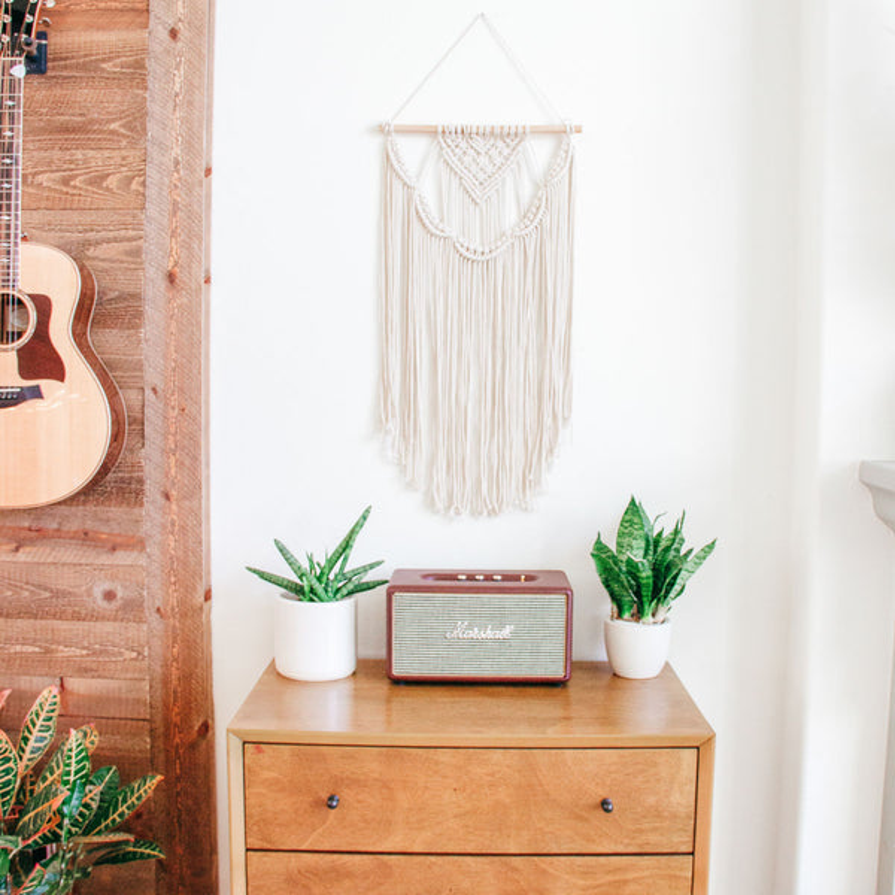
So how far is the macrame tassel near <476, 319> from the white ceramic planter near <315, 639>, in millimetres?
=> About 733 millimetres
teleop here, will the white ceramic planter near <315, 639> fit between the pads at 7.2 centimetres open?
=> Nope
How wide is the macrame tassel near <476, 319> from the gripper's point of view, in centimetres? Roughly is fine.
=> About 39 centimetres
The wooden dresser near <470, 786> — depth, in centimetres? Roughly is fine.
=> About 216 centimetres
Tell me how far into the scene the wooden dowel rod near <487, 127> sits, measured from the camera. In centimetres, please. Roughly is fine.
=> About 246 centimetres
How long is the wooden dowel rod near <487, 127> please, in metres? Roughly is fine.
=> About 0.41 metres
